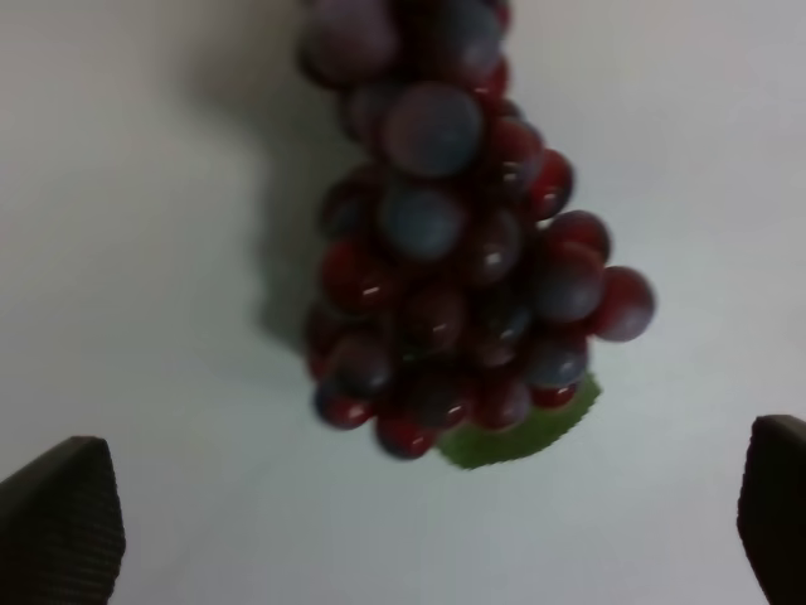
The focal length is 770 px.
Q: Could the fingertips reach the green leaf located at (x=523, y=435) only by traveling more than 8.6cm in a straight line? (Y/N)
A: Y
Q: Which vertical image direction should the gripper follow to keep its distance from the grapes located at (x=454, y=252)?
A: down
